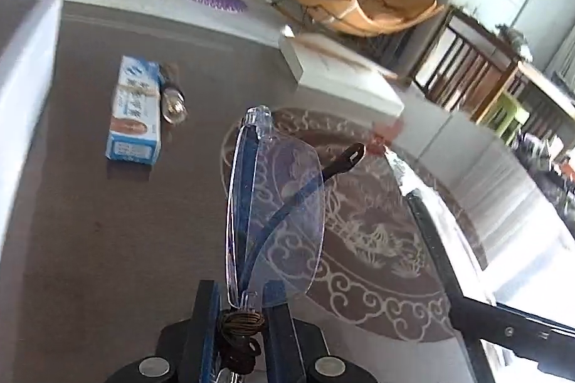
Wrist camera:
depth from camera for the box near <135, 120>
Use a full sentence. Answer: In camera coordinates, the box near <135, 120> has a depth of 30.6 centimetres.
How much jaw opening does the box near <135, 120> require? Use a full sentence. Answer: The box near <135, 120> is roughly 4.2 centimetres across.
